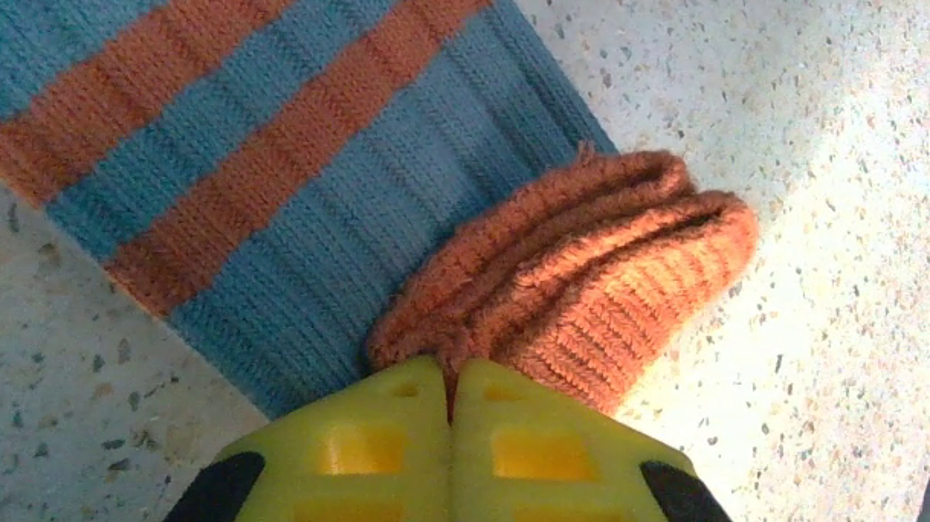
what sideways move puts the gripper in line with the sock at (243, 58), in centimeters?
=> 3 to the left
Range to the sock at (243, 58), in centimeters? Digits only.
=> 8
Please tell me how far I should go up or down in the gripper's own frame to center on the sock at (243, 58). Use centimeters.
=> 5 up
